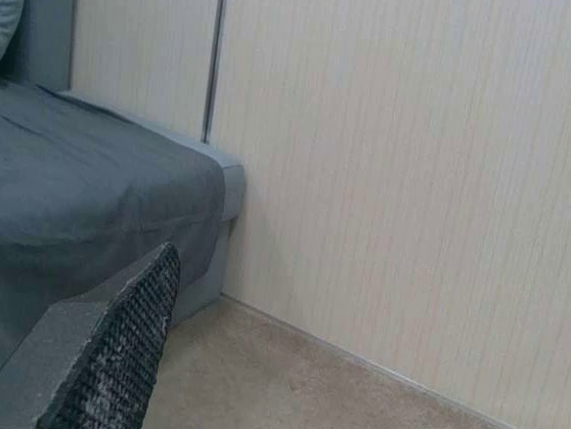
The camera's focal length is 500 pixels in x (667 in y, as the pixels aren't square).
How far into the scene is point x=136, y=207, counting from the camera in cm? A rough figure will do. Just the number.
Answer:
87
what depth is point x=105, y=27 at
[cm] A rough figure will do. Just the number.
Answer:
135
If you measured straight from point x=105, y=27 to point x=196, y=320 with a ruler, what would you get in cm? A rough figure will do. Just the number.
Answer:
62
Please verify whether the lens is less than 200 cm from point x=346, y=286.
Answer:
Yes
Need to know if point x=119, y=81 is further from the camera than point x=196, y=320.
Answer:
Yes
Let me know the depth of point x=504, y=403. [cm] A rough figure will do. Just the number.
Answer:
103
